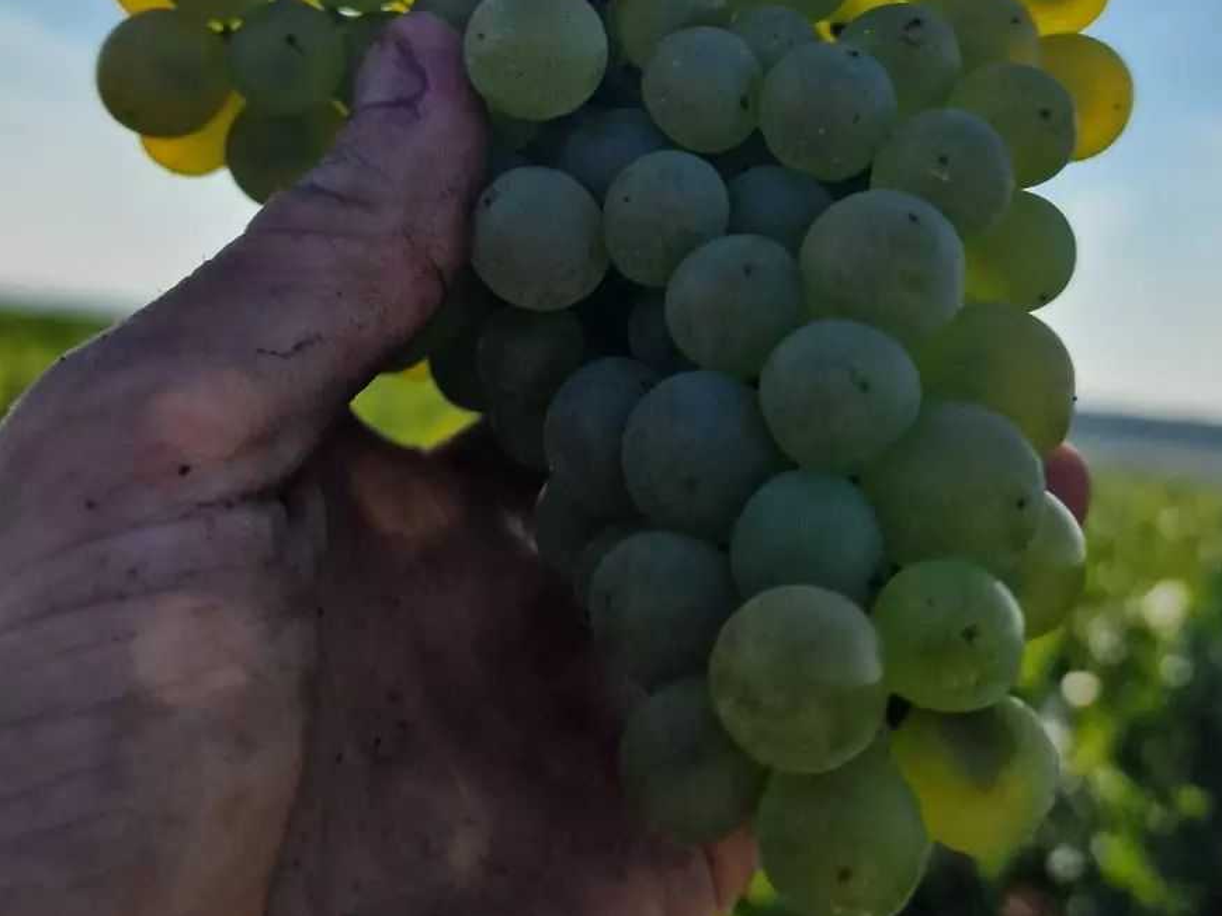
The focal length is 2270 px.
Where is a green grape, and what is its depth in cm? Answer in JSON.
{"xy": [799, 679], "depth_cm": 18.1}
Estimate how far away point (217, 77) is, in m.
0.24
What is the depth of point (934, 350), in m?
0.21
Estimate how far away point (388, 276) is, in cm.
22.2
